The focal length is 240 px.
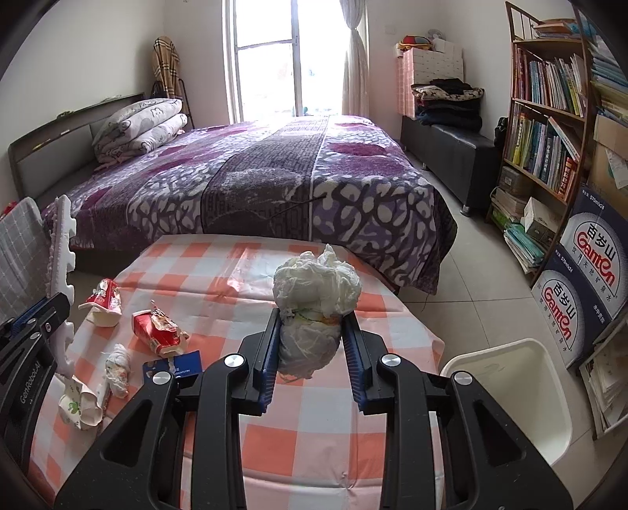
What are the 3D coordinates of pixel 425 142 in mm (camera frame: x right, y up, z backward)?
(813, 827, -1495)

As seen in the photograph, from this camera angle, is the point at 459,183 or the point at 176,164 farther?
the point at 459,183

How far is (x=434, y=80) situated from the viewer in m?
1.330

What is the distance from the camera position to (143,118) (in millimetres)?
1134

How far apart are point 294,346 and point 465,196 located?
4.088 feet

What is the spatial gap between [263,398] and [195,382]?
0.078 feet

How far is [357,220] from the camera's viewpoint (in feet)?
1.605

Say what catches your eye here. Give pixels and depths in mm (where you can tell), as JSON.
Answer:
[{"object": "torn red carton", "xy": [157, 328], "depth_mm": 259}, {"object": "crushed red-and-white paper cup", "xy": [103, 302]}, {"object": "counter", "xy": [314, 412], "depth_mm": 229}, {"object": "small twisted tissue", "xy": [118, 365]}, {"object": "white plastic bin", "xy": [550, 392]}]

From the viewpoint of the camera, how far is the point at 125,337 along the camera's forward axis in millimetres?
292

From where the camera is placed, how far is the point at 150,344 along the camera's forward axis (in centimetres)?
25.5

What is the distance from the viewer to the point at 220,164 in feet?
2.017

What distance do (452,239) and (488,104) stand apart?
57.01 inches

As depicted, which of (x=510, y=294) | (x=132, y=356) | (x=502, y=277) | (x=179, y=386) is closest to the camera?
(x=179, y=386)

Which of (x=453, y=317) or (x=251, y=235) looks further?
(x=453, y=317)

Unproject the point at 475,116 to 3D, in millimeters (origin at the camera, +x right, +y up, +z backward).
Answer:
(1171, 1014, -1247)

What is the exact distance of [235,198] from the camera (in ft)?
1.669

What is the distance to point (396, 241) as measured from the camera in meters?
0.475

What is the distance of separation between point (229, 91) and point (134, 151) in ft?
4.528
